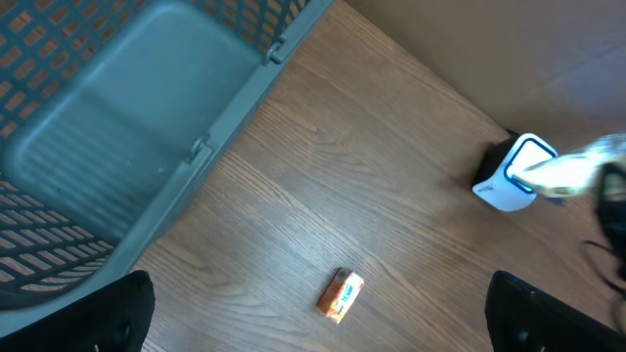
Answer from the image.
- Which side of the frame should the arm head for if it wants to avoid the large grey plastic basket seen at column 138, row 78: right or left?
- Right
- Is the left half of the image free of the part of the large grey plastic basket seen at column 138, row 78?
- No
